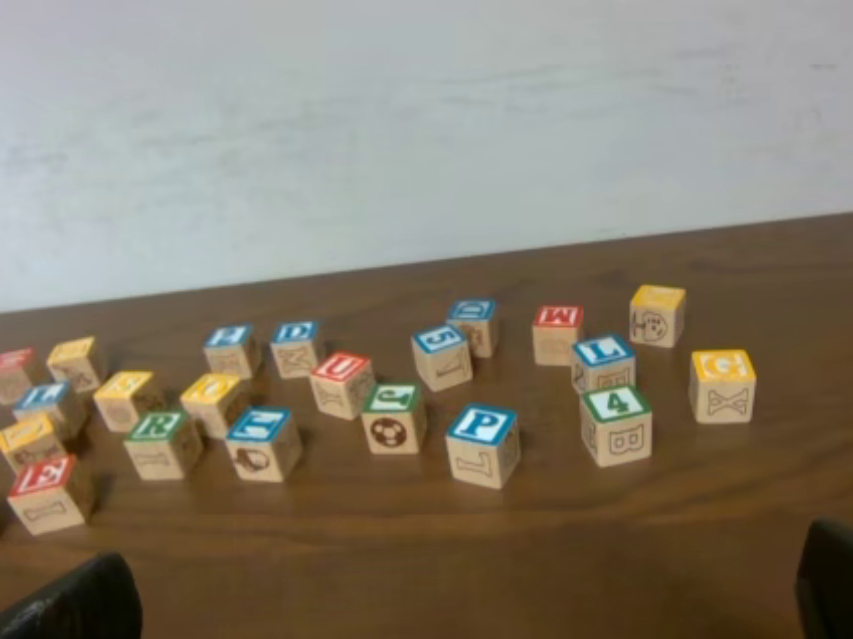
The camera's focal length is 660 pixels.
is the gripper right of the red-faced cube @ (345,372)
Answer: Yes
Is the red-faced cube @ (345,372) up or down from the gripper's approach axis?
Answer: Down
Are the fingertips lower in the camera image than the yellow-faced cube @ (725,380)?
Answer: Yes
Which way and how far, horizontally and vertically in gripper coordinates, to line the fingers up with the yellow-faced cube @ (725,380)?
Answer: 14.9 cm right, 8.7 cm down
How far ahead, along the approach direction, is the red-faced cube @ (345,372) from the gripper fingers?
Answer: Roughly 30.0 cm
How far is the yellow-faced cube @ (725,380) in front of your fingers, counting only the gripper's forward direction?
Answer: Roughly 24.7 cm
